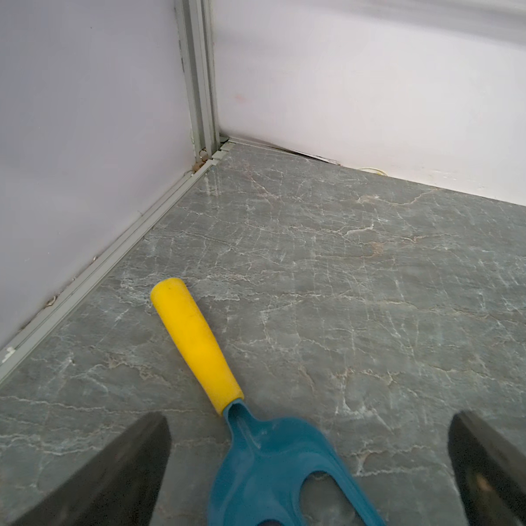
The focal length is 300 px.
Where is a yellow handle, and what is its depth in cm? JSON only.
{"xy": [184, 322], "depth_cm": 20.0}
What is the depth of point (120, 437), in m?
0.082
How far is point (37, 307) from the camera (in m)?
0.248
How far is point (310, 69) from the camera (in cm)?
38.6
